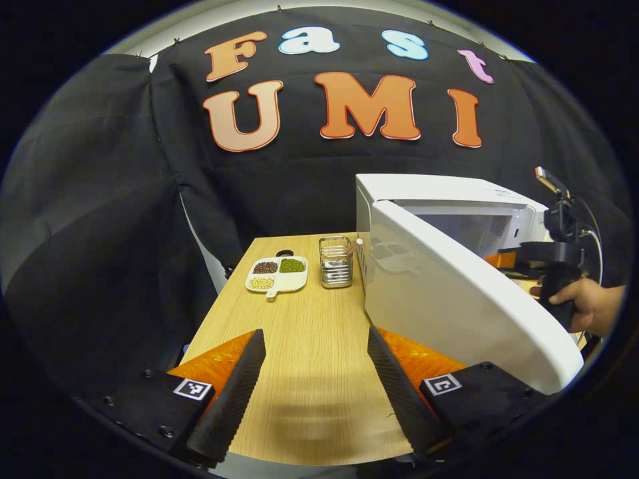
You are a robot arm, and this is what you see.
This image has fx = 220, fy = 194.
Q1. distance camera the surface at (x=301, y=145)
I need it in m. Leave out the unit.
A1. 0.684

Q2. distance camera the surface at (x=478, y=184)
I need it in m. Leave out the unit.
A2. 0.420

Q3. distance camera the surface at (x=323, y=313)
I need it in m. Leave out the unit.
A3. 0.419

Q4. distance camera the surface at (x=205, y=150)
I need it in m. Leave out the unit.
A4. 0.710

